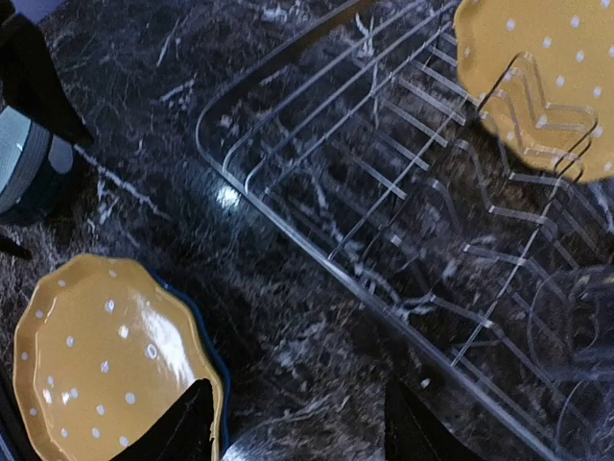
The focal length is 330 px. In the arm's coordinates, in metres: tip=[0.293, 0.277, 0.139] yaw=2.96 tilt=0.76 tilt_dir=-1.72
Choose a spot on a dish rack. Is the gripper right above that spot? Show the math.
Dish rack: at (350, 136)
Going straight down, the gripper lands at: (306, 363)
Error right in the picture ≈ 0.039 m
Error up in the picture ≈ 0.179 m
Picture right, in the arm's axes = (cos(yaw), sin(yaw)) = (cos(2.96), sin(2.96)) = (-0.984, 0.181)
Picture up, in the arm's axes = (-sin(yaw), cos(yaw)) = (-0.181, -0.984)
Move = error right * picture right + error up * picture up = 0.039 * (-0.984, 0.181) + 0.179 * (-0.181, -0.984) = (-0.071, -0.169) m
Goal = tip + move = (0.293, 0.277) + (-0.071, -0.169) = (0.222, 0.108) m
Length of the move = sqrt((-0.071)^2 + (-0.169)^2) = 0.183 m
Lined up (within 0.02 m)? 0.183 >= 0.02, so no
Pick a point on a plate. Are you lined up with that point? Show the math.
Plate: at (109, 351)
Going straight down, the gripper lands at: (306, 363)
Error right in the picture ≈ -0.138 m
Error up in the picture ≈ 0.001 m
Picture right, in the arm's axes = (cos(yaw), sin(yaw)) = (cos(2.96), sin(2.96)) = (-0.984, 0.181)
Picture up, in the arm's axes = (-sin(yaw), cos(yaw)) = (-0.181, -0.984)
Move = error right * picture right + error up * picture up = -0.138 * (-0.984, 0.181) + 0.001 * (-0.181, -0.984) = (0.136, -0.026) m
Goal = tip + move = (0.293, 0.277) + (0.136, -0.026) = (0.429, 0.251) m
Length of the move = sqrt(0.136^2 + (-0.026)^2) = 0.138 m
Lined up (within 0.02 m)? 0.138 >= 0.02, so no
